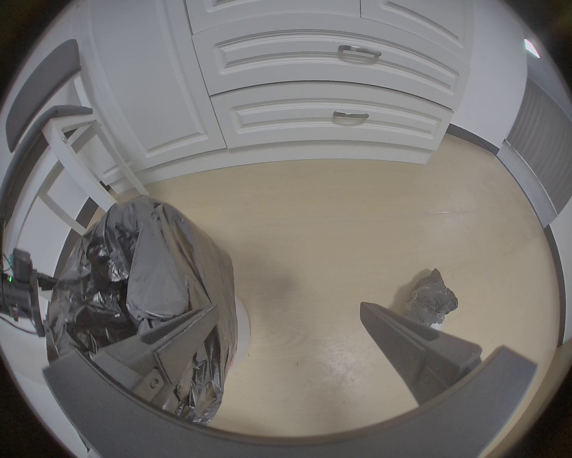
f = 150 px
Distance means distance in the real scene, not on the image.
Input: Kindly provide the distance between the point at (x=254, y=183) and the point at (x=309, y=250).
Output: 28.5 cm.
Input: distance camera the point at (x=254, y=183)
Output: 48.3 cm.
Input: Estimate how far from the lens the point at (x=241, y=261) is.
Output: 34.4 cm.
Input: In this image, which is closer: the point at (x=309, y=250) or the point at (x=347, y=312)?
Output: The point at (x=347, y=312).
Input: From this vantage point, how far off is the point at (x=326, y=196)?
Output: 42.7 cm.
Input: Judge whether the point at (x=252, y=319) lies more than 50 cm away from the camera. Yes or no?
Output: No.
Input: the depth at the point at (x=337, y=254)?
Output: 33.2 cm.
